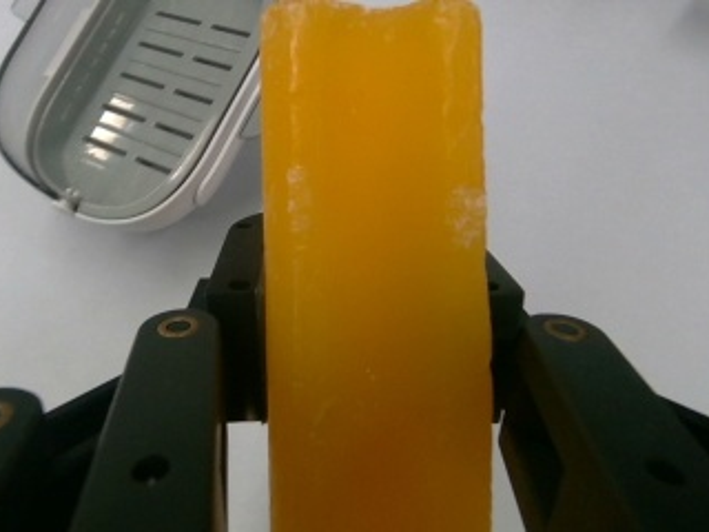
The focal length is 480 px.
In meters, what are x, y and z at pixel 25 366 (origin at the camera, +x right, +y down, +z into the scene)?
(-0.151, 0.046, 0.207)

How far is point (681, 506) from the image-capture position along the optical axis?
0.165 feet

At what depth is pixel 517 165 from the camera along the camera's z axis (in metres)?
0.238

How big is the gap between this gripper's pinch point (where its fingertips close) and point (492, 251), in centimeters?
14.1

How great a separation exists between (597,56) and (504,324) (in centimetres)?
22.4

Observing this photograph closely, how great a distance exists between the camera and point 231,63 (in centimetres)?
18.5

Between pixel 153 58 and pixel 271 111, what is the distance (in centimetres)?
15.4

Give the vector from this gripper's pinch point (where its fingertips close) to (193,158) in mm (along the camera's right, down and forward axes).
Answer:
(-55, -35, 65)

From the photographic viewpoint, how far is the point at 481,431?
3.02 inches

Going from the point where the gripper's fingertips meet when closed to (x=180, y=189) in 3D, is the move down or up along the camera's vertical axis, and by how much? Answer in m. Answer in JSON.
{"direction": "up", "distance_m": 0.024}

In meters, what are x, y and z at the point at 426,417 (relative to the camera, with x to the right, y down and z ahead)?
(0.011, 0.023, 0.075)

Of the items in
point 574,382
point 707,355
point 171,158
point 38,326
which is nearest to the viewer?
point 574,382

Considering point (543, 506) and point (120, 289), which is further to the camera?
point (120, 289)

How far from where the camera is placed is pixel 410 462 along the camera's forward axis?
75mm

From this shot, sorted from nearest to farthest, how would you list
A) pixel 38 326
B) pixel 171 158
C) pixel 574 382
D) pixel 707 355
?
pixel 574 382
pixel 171 158
pixel 38 326
pixel 707 355

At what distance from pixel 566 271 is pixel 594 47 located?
0.116 meters

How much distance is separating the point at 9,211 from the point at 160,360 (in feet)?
0.683

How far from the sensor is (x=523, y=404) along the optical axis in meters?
0.079

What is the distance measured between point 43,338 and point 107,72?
12.3 cm

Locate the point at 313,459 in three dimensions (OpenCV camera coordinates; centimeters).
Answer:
(-0.6, 3.0, 7.3)

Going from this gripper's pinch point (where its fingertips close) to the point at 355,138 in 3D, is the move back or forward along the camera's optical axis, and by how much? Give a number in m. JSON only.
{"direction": "back", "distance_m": 0.034}

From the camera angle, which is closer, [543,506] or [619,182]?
[543,506]

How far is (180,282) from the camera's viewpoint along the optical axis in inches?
8.58

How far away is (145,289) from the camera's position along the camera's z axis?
21.6cm

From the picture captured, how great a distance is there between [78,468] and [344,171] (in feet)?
0.185

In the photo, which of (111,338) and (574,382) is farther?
(111,338)

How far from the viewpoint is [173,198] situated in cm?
17.2
